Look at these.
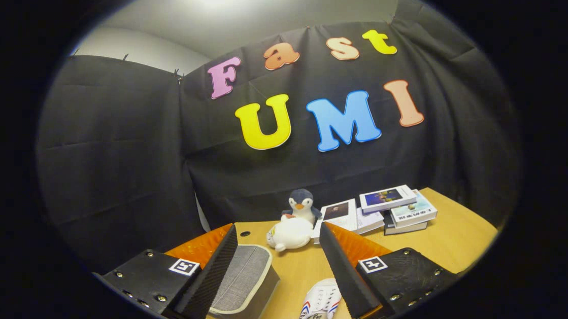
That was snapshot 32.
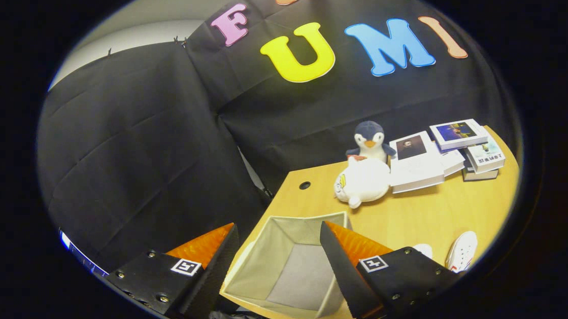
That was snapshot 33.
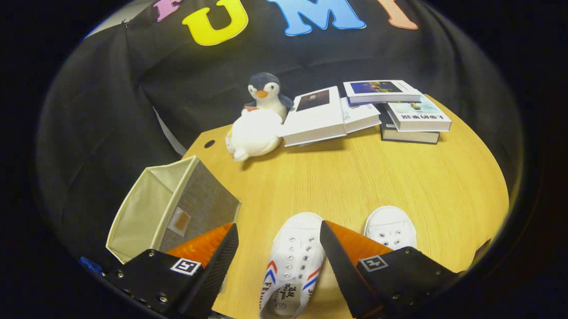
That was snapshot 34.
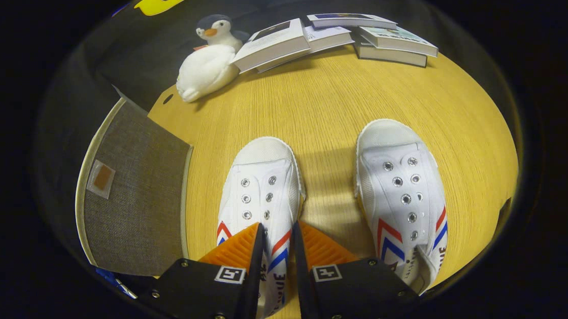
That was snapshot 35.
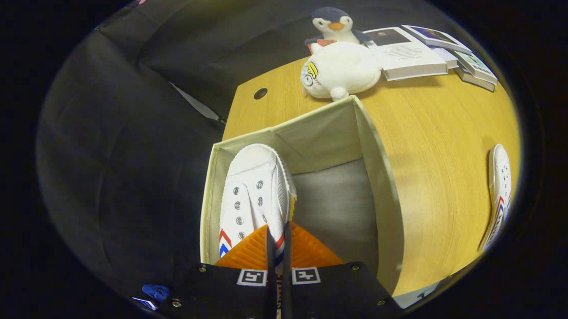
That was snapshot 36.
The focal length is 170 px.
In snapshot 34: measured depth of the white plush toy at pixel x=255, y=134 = 43 cm
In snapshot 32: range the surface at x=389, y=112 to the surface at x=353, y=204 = 59 cm
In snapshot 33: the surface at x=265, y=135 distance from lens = 97 cm
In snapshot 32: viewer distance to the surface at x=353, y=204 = 65 cm
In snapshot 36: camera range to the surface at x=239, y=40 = 49 cm
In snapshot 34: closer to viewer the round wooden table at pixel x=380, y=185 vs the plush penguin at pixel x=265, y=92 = the round wooden table
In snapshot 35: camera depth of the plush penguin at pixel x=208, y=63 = 28 cm
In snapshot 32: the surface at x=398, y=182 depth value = 77 cm
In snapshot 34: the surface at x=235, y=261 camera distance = 25 cm
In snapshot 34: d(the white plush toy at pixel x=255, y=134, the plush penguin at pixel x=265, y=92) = 16 cm
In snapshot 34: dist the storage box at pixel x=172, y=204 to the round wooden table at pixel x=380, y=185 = 37 cm
